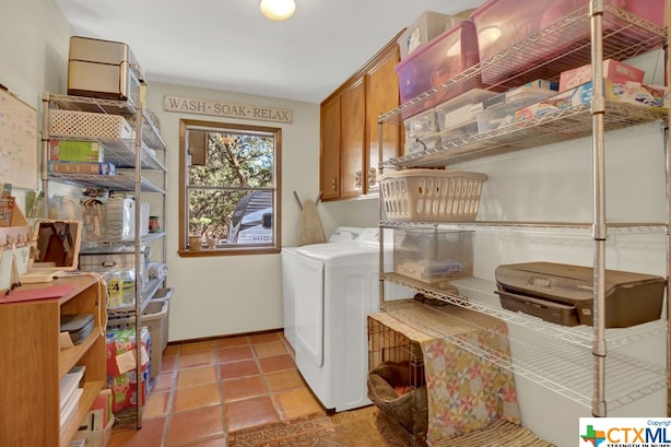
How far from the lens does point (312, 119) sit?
3427mm

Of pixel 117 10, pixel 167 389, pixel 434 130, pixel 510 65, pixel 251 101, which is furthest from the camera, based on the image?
pixel 251 101

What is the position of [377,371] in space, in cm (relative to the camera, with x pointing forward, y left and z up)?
(182, -24, -84)

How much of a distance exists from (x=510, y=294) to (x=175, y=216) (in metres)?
2.86

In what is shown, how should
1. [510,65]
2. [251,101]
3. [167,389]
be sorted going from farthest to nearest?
[251,101] > [167,389] > [510,65]

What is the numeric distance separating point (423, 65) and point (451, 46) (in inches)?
7.0

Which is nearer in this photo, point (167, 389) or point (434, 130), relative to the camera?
point (434, 130)

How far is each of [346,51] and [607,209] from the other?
74.6 inches

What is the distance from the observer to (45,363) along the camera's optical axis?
110 cm

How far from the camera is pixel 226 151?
3282mm

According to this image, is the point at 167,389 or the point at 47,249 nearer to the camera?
the point at 47,249

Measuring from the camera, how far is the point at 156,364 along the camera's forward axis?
7.78 feet

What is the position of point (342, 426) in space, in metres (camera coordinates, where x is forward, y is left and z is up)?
(1.88, -0.04, -1.19)

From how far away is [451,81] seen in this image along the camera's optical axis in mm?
1350

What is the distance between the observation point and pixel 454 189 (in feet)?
4.97

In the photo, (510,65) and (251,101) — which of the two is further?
(251,101)

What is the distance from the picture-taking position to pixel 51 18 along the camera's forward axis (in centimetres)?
178

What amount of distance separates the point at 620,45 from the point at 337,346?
6.14ft

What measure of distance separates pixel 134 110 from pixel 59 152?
18.1 inches

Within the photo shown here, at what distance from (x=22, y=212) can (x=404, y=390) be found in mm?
2134

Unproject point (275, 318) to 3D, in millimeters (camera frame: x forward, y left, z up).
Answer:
(3346, 626, -996)

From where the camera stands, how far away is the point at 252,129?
323 cm

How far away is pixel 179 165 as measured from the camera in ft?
9.83
